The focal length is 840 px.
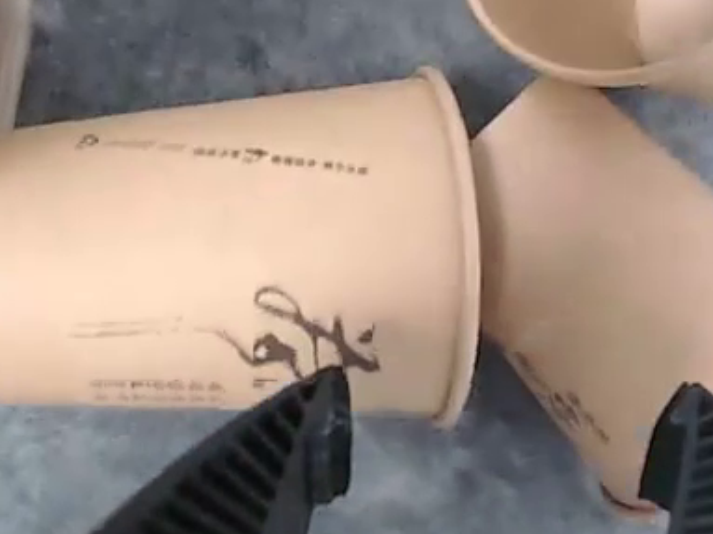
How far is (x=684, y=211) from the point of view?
6.81 inches

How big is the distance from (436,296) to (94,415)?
0.094 metres

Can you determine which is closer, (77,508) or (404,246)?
(404,246)

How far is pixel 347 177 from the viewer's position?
0.148 m

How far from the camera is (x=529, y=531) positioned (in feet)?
0.748

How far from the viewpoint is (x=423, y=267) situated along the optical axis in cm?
15.0

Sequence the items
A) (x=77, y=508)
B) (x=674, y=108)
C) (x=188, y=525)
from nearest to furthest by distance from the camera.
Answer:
(x=188, y=525), (x=77, y=508), (x=674, y=108)

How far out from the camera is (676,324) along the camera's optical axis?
168 millimetres

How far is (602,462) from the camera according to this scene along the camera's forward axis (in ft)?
0.595

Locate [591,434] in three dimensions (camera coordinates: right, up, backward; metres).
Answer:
(0.050, -0.036, -0.180)

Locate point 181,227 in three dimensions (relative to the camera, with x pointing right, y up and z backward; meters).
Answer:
(-0.030, 0.007, -0.144)

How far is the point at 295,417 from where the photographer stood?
0.121 metres

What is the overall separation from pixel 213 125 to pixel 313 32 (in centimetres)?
7.7

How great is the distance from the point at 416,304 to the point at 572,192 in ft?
0.143

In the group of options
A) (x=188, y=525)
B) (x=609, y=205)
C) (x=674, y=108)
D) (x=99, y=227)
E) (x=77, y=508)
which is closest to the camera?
(x=188, y=525)

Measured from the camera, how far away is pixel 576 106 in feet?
0.579

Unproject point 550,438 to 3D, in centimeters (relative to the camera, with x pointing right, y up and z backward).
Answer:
(5.3, -4.7, -23.1)

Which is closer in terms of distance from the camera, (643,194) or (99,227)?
(99,227)

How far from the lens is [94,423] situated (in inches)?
7.86

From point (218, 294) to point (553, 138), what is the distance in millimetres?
76

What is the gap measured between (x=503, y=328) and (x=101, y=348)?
0.083 metres

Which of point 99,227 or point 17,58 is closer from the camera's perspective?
point 99,227

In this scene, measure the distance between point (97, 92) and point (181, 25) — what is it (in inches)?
1.04
